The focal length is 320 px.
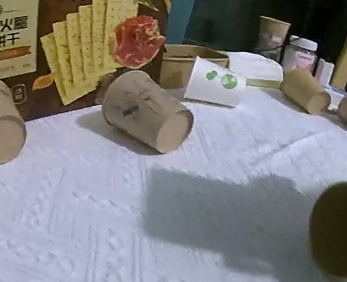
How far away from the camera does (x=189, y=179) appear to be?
0.32m

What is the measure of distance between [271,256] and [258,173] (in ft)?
0.41

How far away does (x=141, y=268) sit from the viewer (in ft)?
0.69

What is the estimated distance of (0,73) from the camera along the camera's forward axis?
1.182 ft

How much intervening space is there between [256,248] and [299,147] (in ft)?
0.77

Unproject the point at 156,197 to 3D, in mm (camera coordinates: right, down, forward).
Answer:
(-16, 51, 286)

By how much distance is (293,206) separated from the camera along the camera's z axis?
0.990ft

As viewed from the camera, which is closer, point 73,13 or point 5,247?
point 5,247

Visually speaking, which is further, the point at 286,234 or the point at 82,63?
the point at 82,63

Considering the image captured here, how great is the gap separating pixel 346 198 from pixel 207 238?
0.12 m

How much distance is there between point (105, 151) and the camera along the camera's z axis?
1.145ft

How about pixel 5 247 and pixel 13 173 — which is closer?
pixel 5 247

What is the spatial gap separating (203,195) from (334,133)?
350 millimetres

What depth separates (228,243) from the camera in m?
0.24

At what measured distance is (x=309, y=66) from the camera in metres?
0.72

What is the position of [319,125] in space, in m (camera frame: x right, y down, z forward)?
(0.265, -0.040, 0.540)

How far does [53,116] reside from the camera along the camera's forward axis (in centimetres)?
42.5
